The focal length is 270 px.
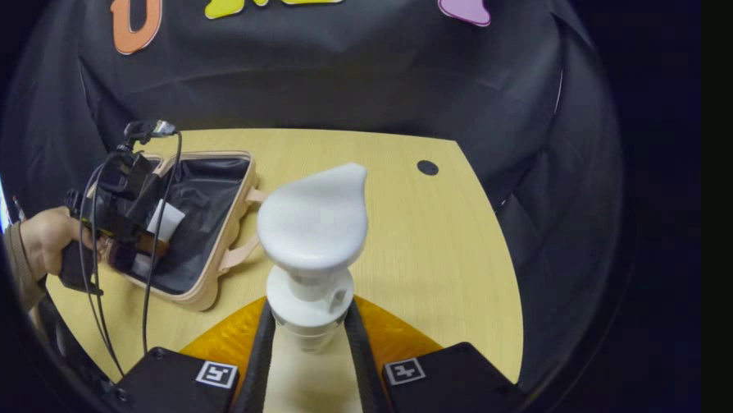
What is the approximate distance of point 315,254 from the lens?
0.077 m

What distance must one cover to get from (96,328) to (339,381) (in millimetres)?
461

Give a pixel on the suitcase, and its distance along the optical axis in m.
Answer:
(218,243), 0.341 m

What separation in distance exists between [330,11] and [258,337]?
0.694 metres

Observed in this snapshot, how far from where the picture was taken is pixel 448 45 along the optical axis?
55.6 cm

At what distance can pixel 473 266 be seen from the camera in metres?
0.461

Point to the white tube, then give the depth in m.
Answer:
(168, 219), 0.379 m

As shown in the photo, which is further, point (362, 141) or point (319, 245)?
point (362, 141)

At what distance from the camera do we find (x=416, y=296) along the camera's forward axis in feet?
1.329

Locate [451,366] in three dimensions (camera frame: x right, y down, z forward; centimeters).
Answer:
(3.5, 6.3, 7.7)

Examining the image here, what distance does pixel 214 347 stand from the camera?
83 mm

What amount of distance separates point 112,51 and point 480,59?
3.838 feet

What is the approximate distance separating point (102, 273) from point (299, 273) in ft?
1.881

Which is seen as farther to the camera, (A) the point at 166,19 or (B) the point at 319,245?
(A) the point at 166,19

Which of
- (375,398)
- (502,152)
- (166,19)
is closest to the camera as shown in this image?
(375,398)

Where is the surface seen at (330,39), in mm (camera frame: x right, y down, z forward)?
(-60, -457, 536)

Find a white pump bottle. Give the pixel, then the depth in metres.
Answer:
(311, 235), 0.081 metres

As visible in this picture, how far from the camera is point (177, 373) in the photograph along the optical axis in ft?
0.179

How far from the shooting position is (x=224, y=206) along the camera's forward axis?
45.7 cm

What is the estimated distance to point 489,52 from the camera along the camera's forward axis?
567mm
